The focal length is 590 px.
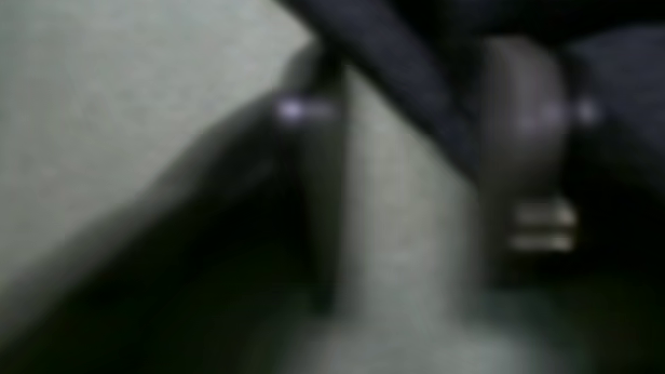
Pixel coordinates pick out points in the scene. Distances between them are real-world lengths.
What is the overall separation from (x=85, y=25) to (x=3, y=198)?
0.04 meters

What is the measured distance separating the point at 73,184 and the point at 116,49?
0.088 feet

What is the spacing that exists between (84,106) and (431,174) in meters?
0.07

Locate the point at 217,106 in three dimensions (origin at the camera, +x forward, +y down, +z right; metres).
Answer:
(0.114, -0.016, -0.021)

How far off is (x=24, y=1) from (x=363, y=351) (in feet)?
0.31

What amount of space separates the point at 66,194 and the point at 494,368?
82mm

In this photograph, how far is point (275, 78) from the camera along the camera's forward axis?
10.6cm

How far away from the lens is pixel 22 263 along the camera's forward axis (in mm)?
112

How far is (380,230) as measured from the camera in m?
0.10

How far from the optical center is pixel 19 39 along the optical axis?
0.401ft

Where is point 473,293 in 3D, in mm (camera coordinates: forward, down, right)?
(99, 18, 24)

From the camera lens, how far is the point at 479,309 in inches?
3.86

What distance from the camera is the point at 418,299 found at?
100 mm

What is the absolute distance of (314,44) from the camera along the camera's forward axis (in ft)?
0.34

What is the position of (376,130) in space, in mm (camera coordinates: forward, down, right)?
(103, -10, 8)

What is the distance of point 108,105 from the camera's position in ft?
0.39

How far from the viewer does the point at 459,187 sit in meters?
0.10
